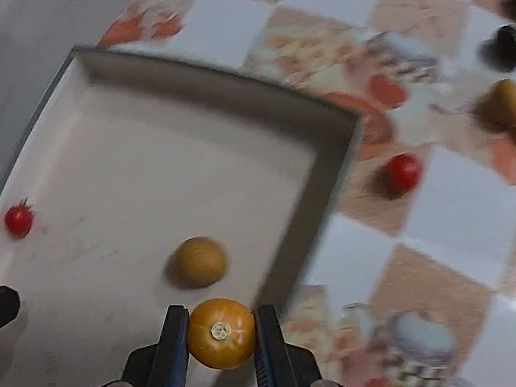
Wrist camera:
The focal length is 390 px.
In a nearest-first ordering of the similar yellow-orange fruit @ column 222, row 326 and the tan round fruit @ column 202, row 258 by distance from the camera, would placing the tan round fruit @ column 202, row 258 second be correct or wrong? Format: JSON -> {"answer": "correct"}
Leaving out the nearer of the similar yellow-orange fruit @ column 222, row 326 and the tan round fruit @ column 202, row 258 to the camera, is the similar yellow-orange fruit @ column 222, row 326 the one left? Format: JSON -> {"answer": "no"}
